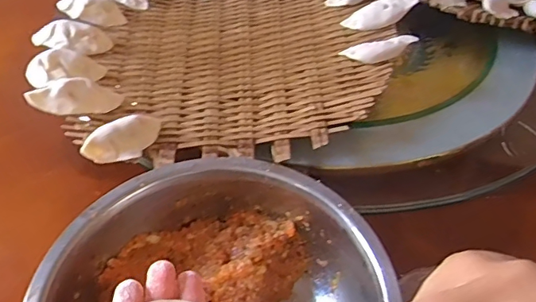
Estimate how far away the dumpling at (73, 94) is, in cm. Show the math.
Endpoints: (25, 100), (122, 95)
Physical size ≈ 9.1 cm
Apparent size = √((122 - 25)² + (100 - 95)²) = 97 px
Focal length ≈ 480 px
Depth = focal length · physical size / apparent size = 480 · 9.1 / 97 = 45.0 cm
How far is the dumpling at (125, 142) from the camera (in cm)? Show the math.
Endpoints: (79, 150), (160, 130)
Physical size ≈ 7.3 cm
Apparent size = √((160 - 79)² + (150 - 130)²) = 83 px
Depth = focal length · physical size / apparent size = 480 · 7.3 / 83 = 42.2 cm
